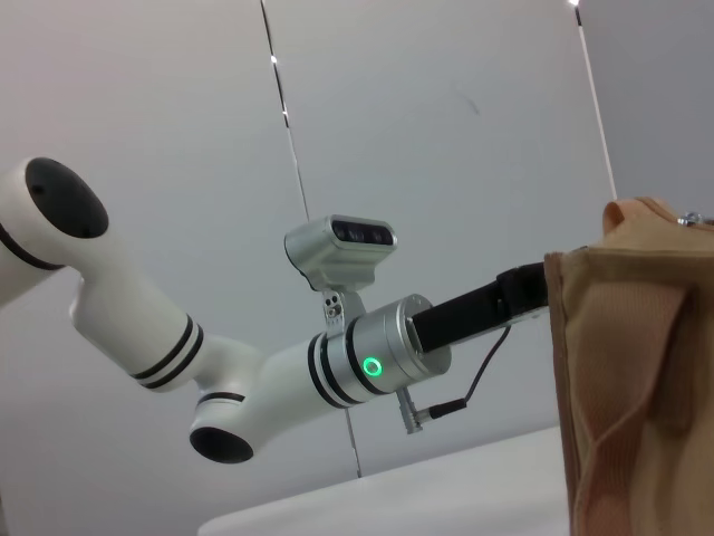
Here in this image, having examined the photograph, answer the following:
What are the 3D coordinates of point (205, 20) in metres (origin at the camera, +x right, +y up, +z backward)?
(-0.197, 0.309, -0.847)

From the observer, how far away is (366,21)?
87.6cm

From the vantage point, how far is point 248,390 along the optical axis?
0.532 metres

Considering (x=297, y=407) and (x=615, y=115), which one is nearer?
(x=297, y=407)

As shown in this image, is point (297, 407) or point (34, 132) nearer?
point (297, 407)

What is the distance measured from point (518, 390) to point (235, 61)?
551 millimetres

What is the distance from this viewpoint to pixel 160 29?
839mm

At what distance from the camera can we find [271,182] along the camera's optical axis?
33.12 inches

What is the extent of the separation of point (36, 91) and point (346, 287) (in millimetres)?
523

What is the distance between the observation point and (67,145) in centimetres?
80.8

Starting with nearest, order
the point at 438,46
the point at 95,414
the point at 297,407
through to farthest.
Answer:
the point at 297,407 → the point at 95,414 → the point at 438,46

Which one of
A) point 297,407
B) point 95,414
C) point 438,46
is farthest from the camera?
point 438,46

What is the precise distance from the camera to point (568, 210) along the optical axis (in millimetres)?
901

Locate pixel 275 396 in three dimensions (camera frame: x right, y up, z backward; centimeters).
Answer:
(-6.9, -9.8, -52.0)

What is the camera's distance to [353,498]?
2.447 ft

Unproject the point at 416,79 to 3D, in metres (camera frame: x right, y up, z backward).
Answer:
(0.068, 0.246, -0.879)

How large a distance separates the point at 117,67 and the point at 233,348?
46.1cm

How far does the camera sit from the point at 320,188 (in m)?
0.850

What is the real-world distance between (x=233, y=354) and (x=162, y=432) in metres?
0.317

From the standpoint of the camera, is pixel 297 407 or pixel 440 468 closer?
pixel 297 407

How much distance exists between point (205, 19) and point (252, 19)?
0.188 ft

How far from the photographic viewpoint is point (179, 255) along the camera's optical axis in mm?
818

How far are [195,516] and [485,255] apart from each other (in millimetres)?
477
